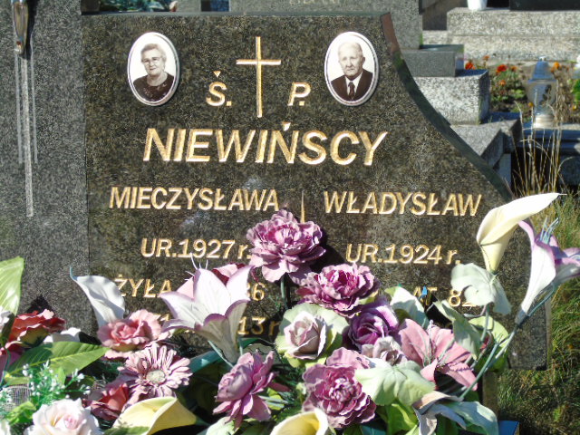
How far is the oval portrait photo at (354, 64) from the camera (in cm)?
331.7
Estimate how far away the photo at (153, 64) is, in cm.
331.5
